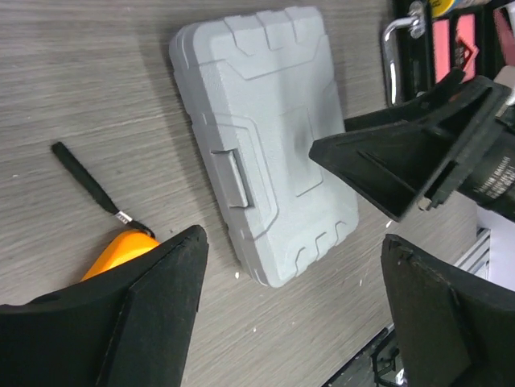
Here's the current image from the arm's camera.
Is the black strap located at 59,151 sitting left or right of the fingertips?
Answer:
Left.
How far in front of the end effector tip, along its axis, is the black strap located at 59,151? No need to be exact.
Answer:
Around 65 millimetres.
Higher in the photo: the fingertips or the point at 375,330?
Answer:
The fingertips.
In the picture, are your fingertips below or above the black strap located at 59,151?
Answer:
Below.
